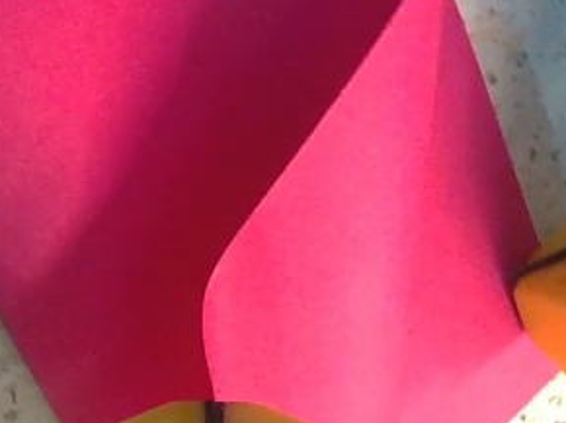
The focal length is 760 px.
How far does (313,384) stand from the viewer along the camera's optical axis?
118 millimetres

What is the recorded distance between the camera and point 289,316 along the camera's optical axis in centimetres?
11.5

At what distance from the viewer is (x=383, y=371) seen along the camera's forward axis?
5.06 inches

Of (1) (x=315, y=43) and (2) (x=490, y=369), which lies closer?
(1) (x=315, y=43)

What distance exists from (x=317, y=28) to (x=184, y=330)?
4.9 cm

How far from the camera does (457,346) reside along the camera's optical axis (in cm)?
14.6

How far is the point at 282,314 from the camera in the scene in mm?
115

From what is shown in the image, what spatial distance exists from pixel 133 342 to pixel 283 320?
0.023 m

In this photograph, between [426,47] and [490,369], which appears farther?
[490,369]

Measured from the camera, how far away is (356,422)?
0.126m

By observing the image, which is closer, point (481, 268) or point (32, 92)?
point (32, 92)

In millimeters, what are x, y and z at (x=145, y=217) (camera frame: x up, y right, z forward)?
(-1, -20, 107)

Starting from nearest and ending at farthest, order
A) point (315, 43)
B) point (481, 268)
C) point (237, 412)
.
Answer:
1. point (237, 412)
2. point (315, 43)
3. point (481, 268)

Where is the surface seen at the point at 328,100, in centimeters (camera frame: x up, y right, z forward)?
(1.7, 0.7, 11.5)

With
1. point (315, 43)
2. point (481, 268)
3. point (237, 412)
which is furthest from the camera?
point (481, 268)

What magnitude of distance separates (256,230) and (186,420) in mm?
35

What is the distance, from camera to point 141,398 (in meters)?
0.107

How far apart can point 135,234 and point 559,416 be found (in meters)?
0.105

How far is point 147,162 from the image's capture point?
0.107 meters

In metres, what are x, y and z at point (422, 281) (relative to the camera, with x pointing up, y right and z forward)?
(-0.012, 0.024, 0.139)

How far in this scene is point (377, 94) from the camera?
0.117 m

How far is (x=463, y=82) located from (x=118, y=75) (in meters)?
0.067

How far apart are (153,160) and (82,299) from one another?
0.022 meters
